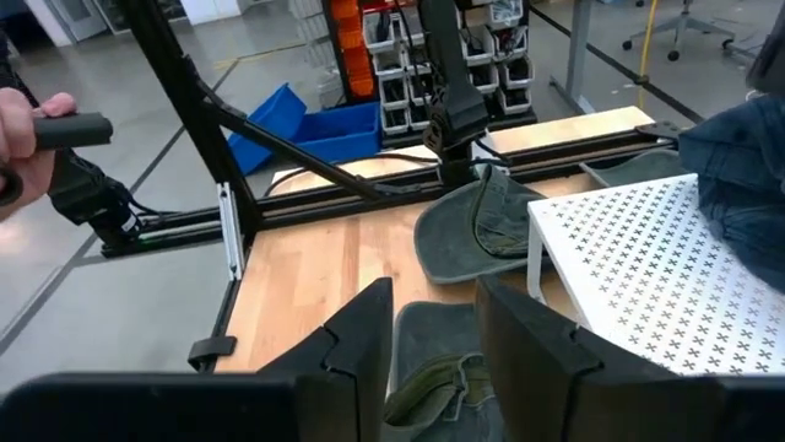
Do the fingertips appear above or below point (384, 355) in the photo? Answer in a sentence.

In the photo, the fingertips are above point (384, 355).

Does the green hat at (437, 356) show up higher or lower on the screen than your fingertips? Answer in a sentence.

The green hat at (437, 356) is lower in the image.

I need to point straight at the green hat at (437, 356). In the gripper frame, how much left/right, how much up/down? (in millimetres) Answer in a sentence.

The in-plane displacement from the gripper axis to the green hat at (437, 356) amounts to 36 millimetres right and 230 millimetres down.

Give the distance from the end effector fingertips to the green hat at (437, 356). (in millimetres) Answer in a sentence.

The Euclidean distance from the gripper fingertips to the green hat at (437, 356) is 345 millimetres.

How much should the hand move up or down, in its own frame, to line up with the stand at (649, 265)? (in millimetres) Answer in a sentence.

For the arm to point straight at the stand at (649, 265), its up/down shift in the gripper's frame is 93 millimetres down.

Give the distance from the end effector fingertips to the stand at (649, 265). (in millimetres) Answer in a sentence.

The Euclidean distance from the gripper fingertips to the stand at (649, 265) is 300 millimetres.

